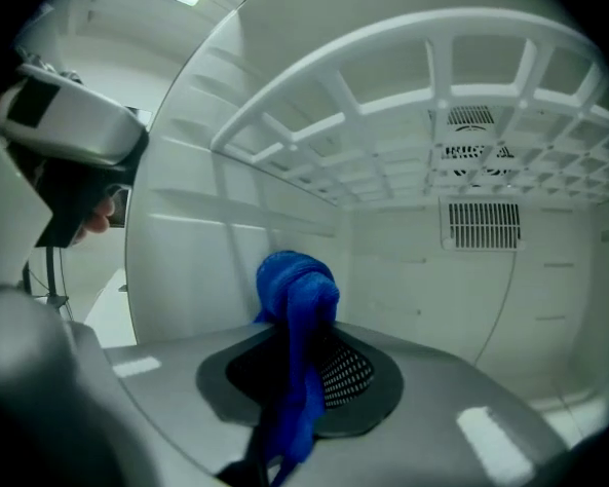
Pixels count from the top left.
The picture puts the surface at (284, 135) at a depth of 0.068 metres.
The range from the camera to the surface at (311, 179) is 0.126 metres.
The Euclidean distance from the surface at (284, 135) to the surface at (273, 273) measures 0.083 metres.
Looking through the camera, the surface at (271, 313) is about 0.102 metres away.
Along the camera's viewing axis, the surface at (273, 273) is 0.103 metres out.
